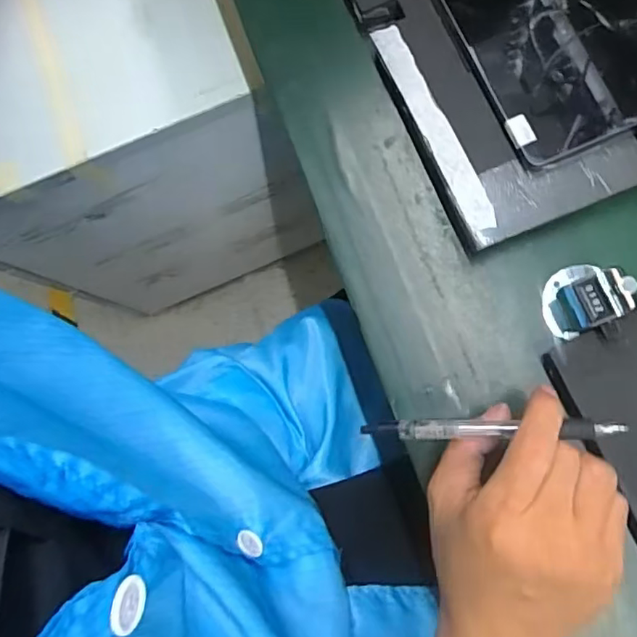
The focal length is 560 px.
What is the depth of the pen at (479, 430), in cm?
31.3
